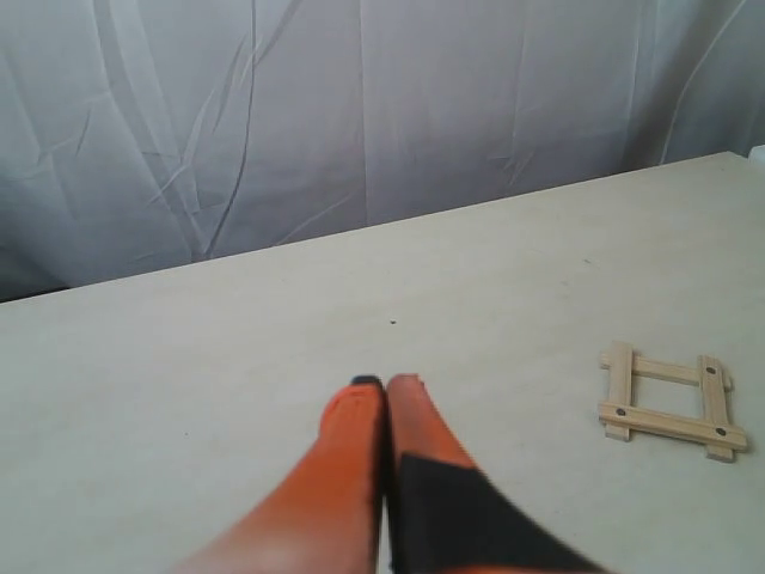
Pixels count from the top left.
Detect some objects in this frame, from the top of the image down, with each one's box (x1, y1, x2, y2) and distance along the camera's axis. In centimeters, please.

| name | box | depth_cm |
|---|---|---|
| gray curtain | [0, 0, 765, 298] | 73.4 |
| wooden square frame | [599, 341, 747, 463] | 46.4 |

